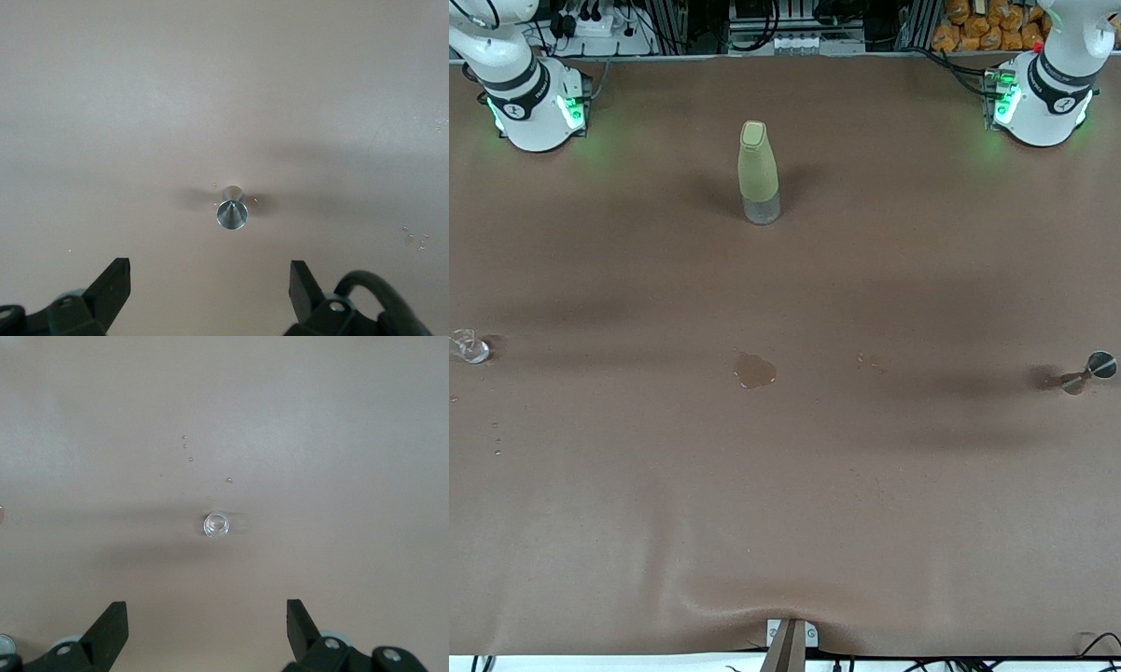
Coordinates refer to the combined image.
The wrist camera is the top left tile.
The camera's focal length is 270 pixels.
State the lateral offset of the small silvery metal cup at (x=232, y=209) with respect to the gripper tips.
right by 2.0 cm
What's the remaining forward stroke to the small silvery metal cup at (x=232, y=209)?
~26.6 cm
